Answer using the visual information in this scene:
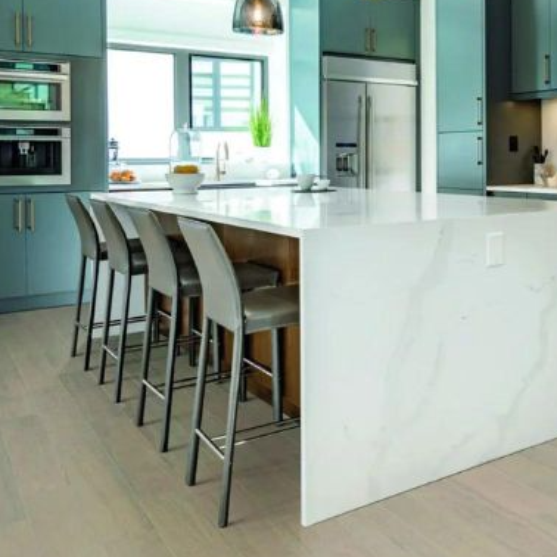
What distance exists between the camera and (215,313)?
2479 mm

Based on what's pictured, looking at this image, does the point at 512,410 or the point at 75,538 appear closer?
the point at 75,538

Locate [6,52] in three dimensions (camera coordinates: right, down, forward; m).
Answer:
(-1.89, -1.57, 5.20)

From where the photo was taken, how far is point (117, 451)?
2793 mm

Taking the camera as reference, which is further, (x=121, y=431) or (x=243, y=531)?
(x=121, y=431)

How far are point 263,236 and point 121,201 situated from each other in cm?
77

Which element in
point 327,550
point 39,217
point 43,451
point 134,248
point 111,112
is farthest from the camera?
point 111,112

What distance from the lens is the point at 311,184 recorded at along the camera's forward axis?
4094 millimetres

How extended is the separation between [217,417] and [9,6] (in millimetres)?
3550

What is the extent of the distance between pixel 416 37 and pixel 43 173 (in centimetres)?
378

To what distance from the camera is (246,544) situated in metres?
2.13

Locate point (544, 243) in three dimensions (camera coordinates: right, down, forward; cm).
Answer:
(97, -13, 282)

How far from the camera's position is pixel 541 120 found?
6.11 metres

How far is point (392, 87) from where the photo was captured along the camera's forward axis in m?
7.10

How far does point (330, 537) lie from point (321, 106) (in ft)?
16.4

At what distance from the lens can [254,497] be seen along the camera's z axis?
2439 millimetres

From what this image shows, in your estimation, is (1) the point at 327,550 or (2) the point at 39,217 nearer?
(1) the point at 327,550

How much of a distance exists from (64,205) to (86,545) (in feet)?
12.3

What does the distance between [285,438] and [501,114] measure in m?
3.85

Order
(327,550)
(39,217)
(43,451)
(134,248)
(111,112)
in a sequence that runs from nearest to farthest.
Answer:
(327,550)
(43,451)
(134,248)
(39,217)
(111,112)

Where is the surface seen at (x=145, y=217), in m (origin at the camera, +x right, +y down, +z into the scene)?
(-0.53, -0.24, 2.97)

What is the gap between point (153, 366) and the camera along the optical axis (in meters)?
3.94

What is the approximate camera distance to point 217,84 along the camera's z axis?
697 cm
